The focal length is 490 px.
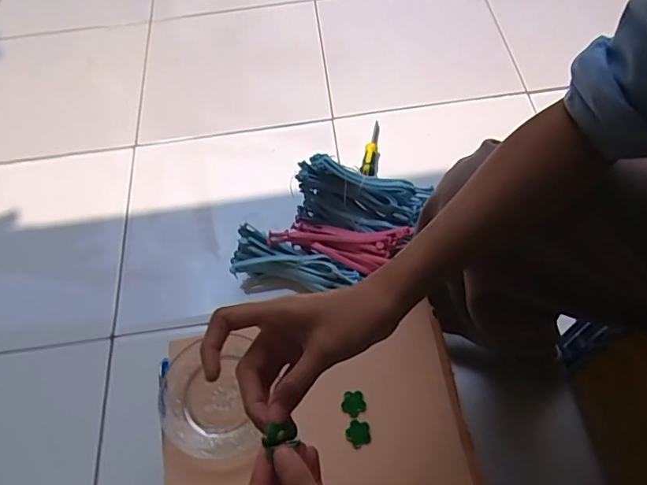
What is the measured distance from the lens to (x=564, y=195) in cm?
34.8

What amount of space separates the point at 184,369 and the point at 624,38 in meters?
0.460

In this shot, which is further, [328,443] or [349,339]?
[328,443]

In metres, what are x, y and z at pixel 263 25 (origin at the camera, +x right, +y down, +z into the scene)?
(-0.142, -0.519, 1.183)

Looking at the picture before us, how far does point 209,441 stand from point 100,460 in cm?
35.2

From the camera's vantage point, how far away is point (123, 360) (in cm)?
76.7

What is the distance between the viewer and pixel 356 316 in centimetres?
31.0

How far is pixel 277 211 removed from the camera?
860 mm

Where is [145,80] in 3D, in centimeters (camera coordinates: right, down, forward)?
(-44.7, -40.8, 126.7)

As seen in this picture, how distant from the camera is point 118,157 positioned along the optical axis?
3.205ft

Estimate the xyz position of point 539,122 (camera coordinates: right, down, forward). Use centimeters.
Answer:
(16.1, -8.9, 35.6)

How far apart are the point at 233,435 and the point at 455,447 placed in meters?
0.207

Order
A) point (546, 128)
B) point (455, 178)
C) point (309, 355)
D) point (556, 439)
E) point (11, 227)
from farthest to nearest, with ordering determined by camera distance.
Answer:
point (11, 227) → point (556, 439) → point (455, 178) → point (546, 128) → point (309, 355)

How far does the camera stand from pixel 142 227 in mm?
878

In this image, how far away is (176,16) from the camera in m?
1.135

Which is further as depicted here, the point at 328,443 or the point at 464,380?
the point at 464,380

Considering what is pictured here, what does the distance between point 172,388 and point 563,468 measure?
19.48 inches

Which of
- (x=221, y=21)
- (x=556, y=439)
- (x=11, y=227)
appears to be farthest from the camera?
(x=221, y=21)

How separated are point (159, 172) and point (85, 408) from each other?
44.5cm

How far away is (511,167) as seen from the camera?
0.342 meters

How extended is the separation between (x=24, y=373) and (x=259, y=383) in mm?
620

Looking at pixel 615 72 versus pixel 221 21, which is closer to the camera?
pixel 615 72

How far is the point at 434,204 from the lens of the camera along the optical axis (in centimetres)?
43.2
